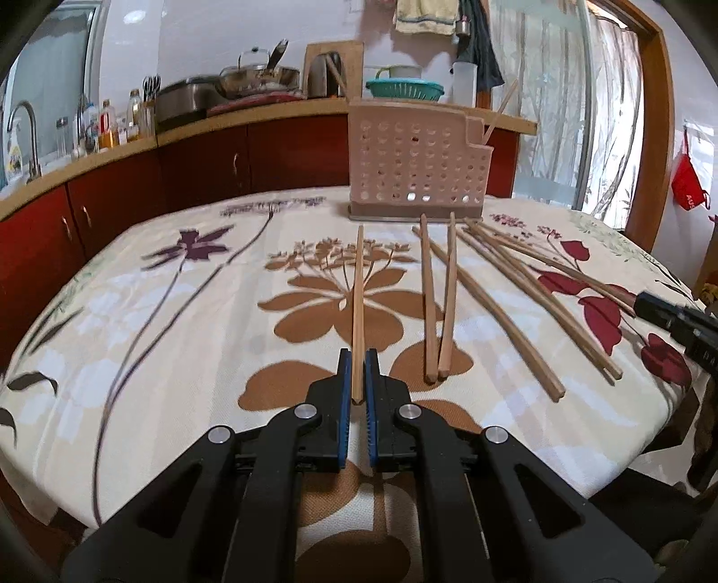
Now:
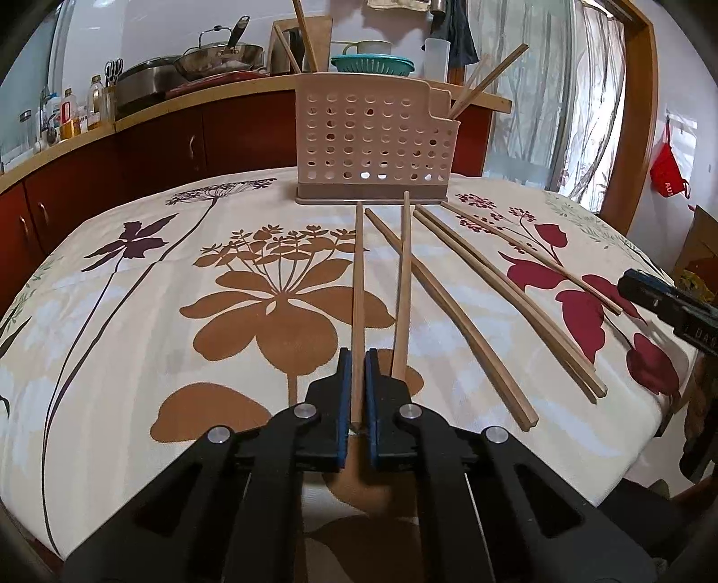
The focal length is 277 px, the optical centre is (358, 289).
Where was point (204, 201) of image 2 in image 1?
[260, 214]
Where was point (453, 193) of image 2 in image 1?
[487, 213]
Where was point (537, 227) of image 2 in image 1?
[563, 243]
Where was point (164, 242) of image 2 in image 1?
[228, 248]
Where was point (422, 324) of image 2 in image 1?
[470, 317]
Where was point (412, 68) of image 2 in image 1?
[442, 92]
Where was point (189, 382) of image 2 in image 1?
[276, 360]
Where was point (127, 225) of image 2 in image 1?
[183, 232]
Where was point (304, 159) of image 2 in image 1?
[357, 181]
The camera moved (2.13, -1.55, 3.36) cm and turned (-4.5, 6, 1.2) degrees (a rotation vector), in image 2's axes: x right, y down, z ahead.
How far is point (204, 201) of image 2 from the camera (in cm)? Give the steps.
In image 1: (260, 214)
Lens distortion: too large to triangulate
Depth by eye ≈ 30.7 cm
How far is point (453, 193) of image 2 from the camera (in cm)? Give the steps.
In image 1: (487, 213)
Lens distortion: too large to triangulate
Depth by eye ≈ 36.5 cm
